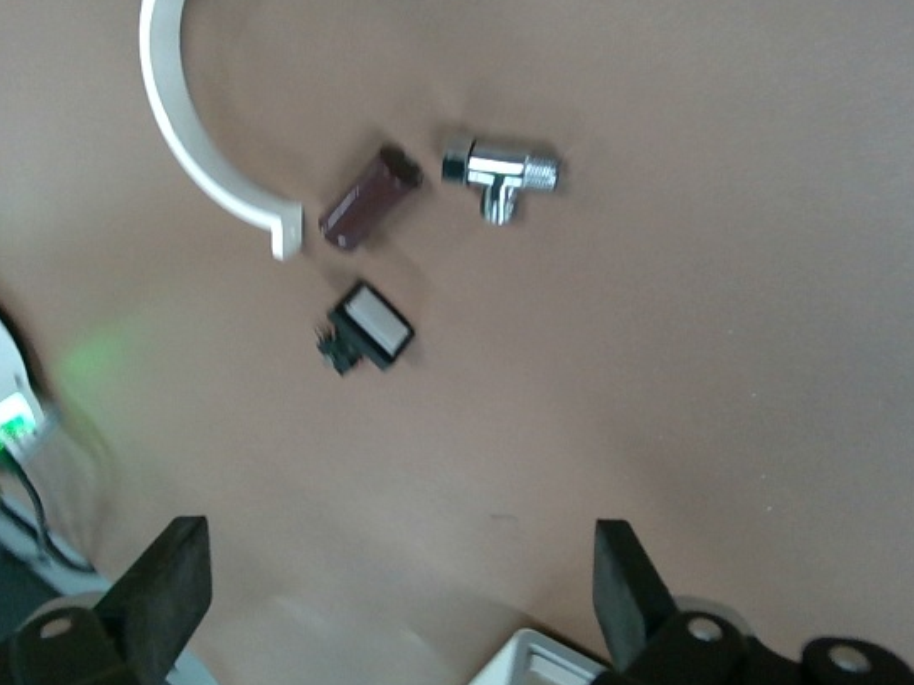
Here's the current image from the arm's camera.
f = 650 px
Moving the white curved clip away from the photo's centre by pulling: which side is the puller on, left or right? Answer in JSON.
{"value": "left"}

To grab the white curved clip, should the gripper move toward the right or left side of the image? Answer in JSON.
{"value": "left"}

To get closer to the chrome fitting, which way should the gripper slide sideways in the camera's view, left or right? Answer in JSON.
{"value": "right"}

